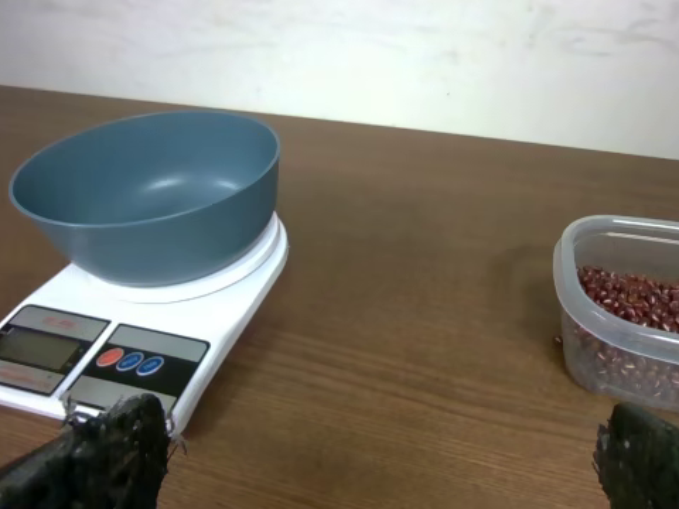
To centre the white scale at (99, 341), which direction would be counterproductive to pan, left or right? right
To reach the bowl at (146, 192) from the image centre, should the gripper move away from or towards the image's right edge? away from
